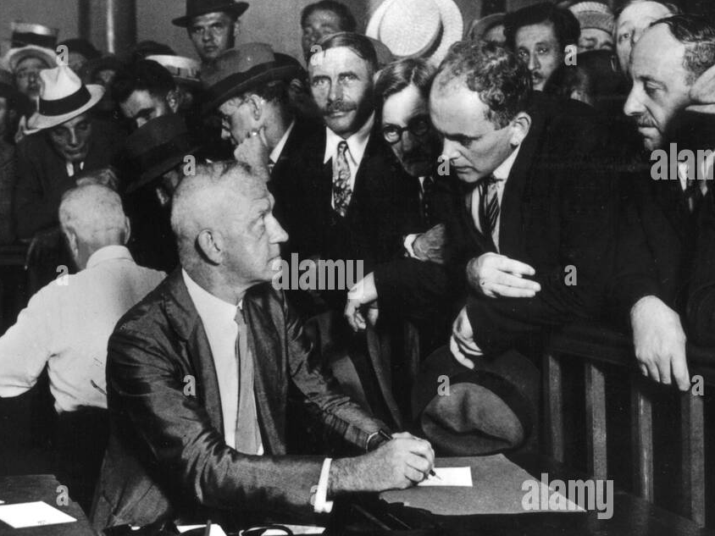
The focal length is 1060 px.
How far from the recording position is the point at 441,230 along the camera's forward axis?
3.97 metres

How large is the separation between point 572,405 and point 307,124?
1460 mm

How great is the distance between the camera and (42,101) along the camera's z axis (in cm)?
395

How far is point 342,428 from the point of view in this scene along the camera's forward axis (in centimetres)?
305

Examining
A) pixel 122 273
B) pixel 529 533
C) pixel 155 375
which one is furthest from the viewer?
pixel 122 273

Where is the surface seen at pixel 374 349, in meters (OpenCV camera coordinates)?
(0.07, 0.31, 4.00)

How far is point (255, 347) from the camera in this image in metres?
3.14

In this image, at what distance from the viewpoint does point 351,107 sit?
4.11 m

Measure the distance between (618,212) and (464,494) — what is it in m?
1.42

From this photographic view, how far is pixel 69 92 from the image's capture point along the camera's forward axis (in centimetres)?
394

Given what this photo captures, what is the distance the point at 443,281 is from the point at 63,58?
1.61 m

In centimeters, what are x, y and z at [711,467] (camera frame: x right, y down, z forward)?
(106, 60, 319)

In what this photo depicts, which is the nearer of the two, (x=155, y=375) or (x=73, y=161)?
(x=155, y=375)

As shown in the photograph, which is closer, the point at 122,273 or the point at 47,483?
the point at 47,483

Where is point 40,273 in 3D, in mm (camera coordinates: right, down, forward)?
(-1182, 18, 3923)

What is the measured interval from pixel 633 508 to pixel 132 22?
8.06ft

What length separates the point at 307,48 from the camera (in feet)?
13.0

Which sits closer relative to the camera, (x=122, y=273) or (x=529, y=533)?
(x=529, y=533)

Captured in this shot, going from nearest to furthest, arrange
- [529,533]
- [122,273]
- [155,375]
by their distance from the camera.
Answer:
[529,533]
[155,375]
[122,273]

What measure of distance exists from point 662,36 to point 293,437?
5.94 feet

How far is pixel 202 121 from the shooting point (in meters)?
4.03

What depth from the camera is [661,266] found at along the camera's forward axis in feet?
11.6

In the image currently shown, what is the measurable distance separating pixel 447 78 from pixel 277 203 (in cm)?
78
